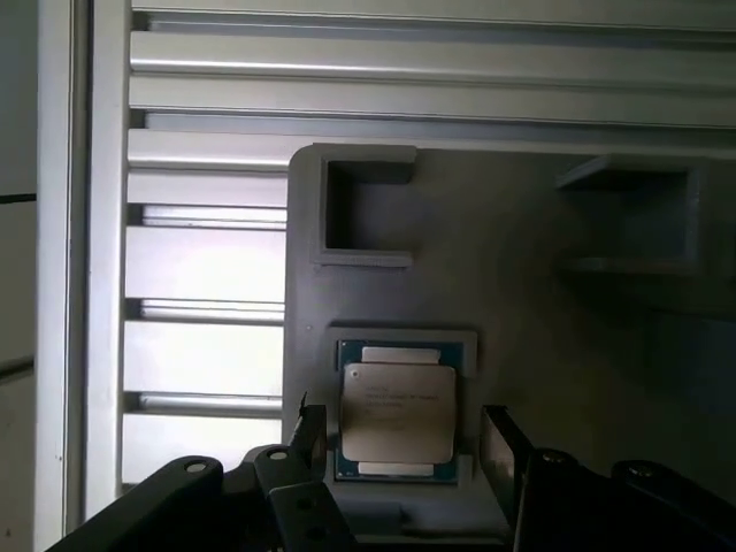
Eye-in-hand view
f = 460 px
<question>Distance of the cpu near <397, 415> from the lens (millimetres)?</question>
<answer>169</answer>
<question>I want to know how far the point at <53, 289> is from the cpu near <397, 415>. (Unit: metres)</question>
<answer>0.151</answer>
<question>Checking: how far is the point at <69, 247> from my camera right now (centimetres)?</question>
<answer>18.8</answer>
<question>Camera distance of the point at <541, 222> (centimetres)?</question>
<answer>18.1</answer>
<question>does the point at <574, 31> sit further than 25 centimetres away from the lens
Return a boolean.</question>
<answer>false</answer>
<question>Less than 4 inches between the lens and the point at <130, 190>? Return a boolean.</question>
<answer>false</answer>
